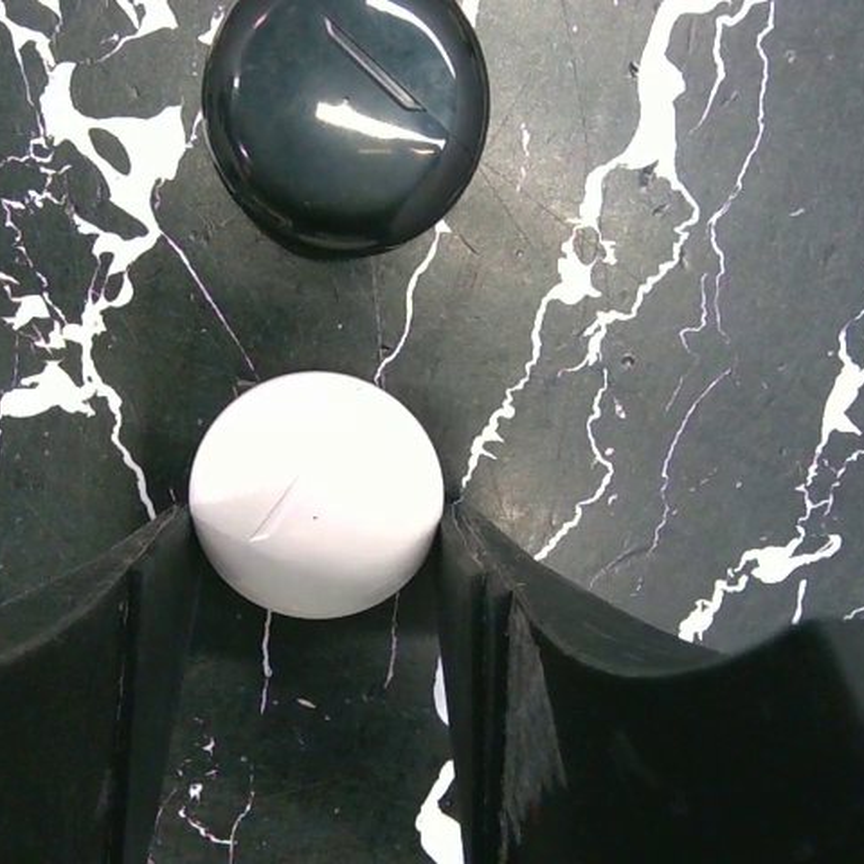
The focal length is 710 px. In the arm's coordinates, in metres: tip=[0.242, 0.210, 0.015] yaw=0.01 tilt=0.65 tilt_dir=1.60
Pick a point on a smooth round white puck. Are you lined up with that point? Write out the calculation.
Smooth round white puck: at (314, 486)
Spot straight below the gripper: (319, 518)
Offset right in the image ~ 0.000 m
Offset up in the image ~ 0.012 m
Image right, in the arm's axes = (cos(yaw), sin(yaw)) = (cos(0.01), sin(0.01)) = (1.000, 0.010)
Image up, in the arm's axes = (-sin(yaw), cos(yaw)) = (-0.010, 1.000)
Move = offset right * image right + offset up * image up = 0.000 * (1.000, 0.010) + 0.012 * (-0.010, 1.000) = (0.000, 0.012) m
Goal = tip + move = (0.242, 0.210) + (0.000, 0.012) = (0.242, 0.222) m
Length of the move = sqrt(0.000**2 + 0.012**2) = 0.012 m
Lined up (within 0.02 m)? 0.012 < 0.02, so yes
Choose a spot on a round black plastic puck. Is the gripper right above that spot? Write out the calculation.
Round black plastic puck: at (346, 107)
Spot straight below the gripper: (319, 518)
Offset right in the image ~ 0.006 m
Offset up in the image ~ 0.076 m
Image right, in the arm's axes = (cos(yaw), sin(yaw)) = (cos(0.01), sin(0.01)) = (1.000, 0.010)
Image up, in the arm's axes = (-sin(yaw), cos(yaw)) = (-0.010, 1.000)
Move = offset right * image right + offset up * image up = 0.006 * (1.000, 0.010) + 0.076 * (-0.010, 1.000) = (0.005, 0.076) m
Goal = tip + move = (0.242, 0.210) + (0.005, 0.076) = (0.247, 0.286) m
Length of the move = sqrt(0.005**2 + 0.076**2) = 0.076 m
Lined up (within 0.02 m)? 0.076 >= 0.02, so no
